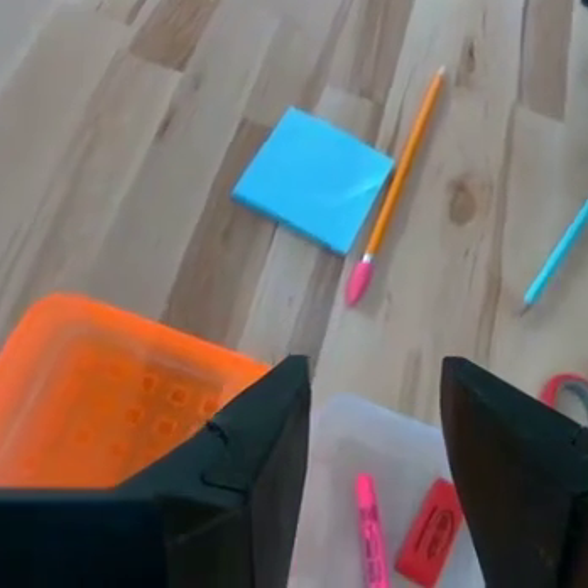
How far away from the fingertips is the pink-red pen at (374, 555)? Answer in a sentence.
The gap between the jaw tips and the pink-red pen at (374, 555) is about 189 mm.

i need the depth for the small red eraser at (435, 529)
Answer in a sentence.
The photo places the small red eraser at (435, 529) at a depth of 273 mm.

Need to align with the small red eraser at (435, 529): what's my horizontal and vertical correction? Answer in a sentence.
In the wrist camera view, aligning the jaws with the small red eraser at (435, 529) takes a move of 40 mm right and 151 mm down.

